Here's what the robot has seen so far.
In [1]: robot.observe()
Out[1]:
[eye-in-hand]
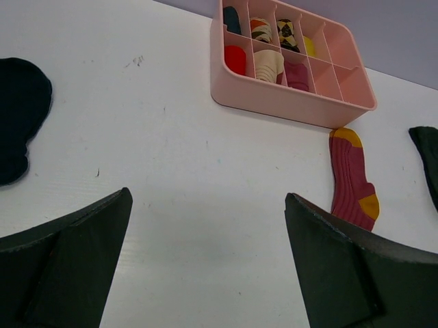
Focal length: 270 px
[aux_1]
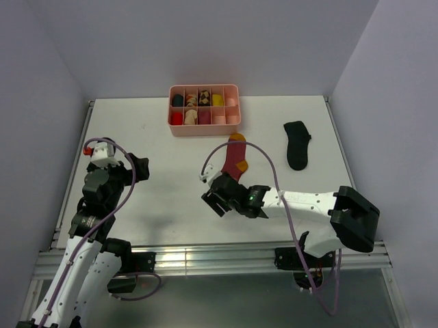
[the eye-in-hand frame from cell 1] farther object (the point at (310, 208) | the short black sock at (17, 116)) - the short black sock at (17, 116)
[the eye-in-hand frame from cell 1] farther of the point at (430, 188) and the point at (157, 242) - the point at (430, 188)
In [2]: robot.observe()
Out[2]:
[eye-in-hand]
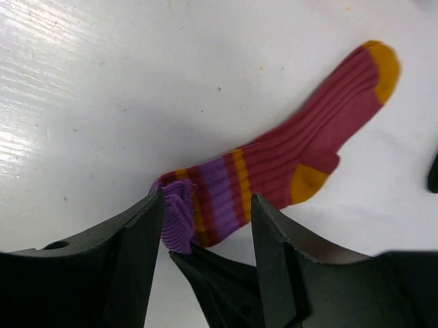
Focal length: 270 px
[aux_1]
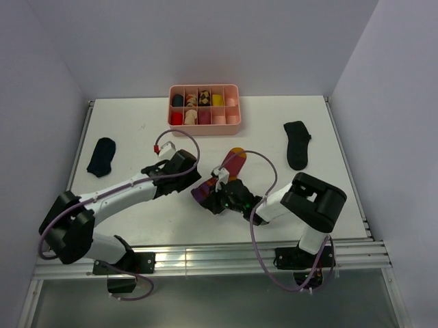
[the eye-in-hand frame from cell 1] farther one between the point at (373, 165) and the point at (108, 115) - the point at (373, 165)
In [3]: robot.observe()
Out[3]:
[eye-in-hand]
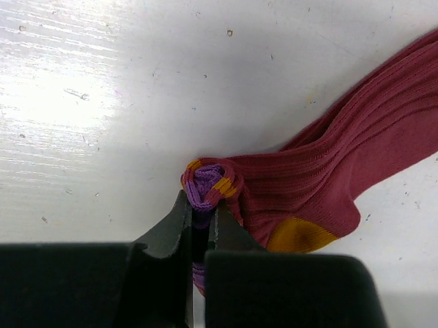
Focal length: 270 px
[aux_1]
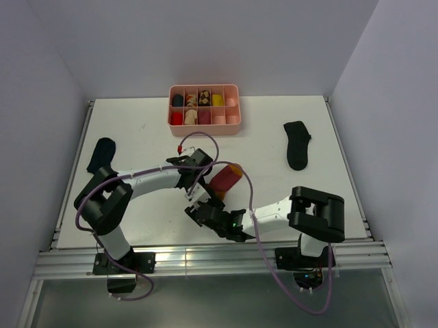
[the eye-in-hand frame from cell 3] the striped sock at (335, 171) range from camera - 166 mm
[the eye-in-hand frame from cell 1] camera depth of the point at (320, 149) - 506 mm
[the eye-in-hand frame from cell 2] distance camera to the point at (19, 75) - 160 mm
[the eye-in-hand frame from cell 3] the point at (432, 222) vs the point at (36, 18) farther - the point at (432, 222)
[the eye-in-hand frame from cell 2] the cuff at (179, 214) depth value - 206 mm
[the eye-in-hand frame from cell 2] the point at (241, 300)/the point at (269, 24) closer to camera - the point at (241, 300)
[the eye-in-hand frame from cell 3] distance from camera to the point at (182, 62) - 128 mm
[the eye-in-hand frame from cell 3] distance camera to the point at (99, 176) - 147 mm
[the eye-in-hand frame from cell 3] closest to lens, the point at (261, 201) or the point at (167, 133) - the point at (167, 133)
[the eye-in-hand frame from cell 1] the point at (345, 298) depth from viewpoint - 79 mm
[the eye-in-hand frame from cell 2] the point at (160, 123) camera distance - 206 mm
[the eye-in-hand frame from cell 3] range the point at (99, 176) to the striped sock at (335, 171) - 139 mm
